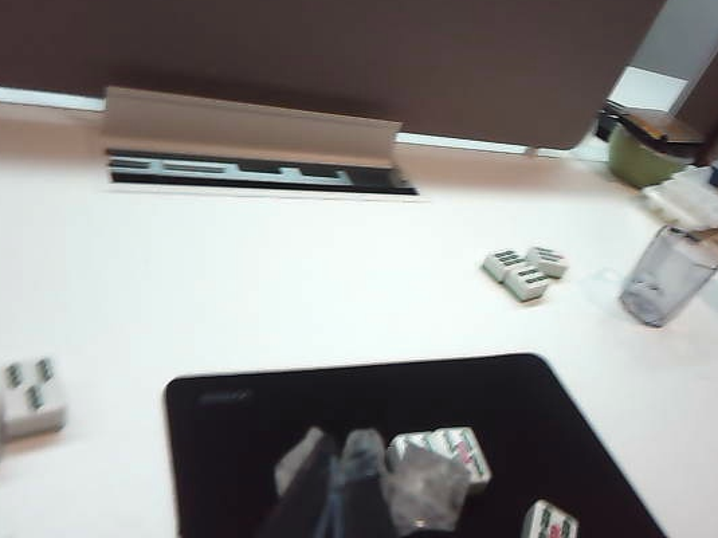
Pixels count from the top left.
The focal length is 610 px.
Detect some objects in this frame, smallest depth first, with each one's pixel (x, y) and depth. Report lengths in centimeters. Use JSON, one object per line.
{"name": "black mat", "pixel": [227, 434], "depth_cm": 42.2}
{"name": "green bowl", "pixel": [631, 161], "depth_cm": 109.8}

